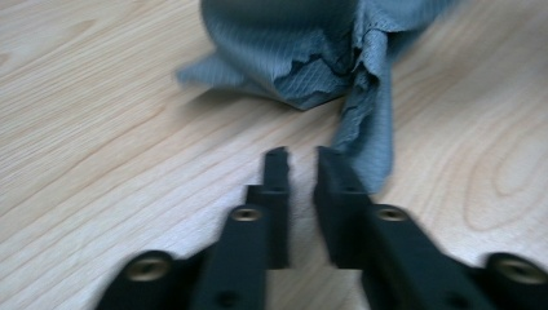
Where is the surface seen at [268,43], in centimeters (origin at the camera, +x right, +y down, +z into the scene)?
(-0.2, -4.8, 11.9)

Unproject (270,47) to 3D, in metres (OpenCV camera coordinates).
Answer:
(-0.001, -0.046, 0.120)

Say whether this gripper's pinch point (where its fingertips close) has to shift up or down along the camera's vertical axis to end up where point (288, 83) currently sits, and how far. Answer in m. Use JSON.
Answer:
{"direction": "up", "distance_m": 0.037}

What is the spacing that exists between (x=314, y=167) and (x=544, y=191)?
92mm

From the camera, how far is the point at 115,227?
0.343ft

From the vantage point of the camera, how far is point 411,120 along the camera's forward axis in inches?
5.08

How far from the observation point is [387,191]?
0.333 ft

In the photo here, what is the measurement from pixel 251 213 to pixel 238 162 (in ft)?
0.165

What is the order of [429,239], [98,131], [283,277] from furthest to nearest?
[98,131], [283,277], [429,239]

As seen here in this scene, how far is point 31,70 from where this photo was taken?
0.496 feet

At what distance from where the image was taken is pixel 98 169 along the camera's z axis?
11.8 centimetres

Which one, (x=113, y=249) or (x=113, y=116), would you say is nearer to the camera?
(x=113, y=249)

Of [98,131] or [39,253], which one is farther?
[98,131]

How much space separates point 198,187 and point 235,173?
1.6cm

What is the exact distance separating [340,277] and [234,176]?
55mm

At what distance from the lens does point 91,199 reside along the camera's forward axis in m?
0.111

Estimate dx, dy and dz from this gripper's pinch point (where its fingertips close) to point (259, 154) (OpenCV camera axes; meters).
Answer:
(-0.017, -0.007, 0.009)

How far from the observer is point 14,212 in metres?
0.108

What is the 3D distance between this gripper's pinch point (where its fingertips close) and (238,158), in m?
0.027

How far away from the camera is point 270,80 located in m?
0.116

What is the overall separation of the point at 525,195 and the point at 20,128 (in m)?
0.220

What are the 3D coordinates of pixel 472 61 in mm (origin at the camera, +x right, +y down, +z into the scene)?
(108, -51, 150)

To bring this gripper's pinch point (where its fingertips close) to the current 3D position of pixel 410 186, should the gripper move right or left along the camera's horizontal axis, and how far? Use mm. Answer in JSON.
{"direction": "right", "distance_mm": 44}

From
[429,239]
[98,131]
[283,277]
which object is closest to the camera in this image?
[429,239]

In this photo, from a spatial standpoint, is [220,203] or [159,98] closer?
[220,203]

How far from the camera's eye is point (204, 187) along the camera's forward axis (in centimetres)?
11.3

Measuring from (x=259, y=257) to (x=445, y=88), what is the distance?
0.134m
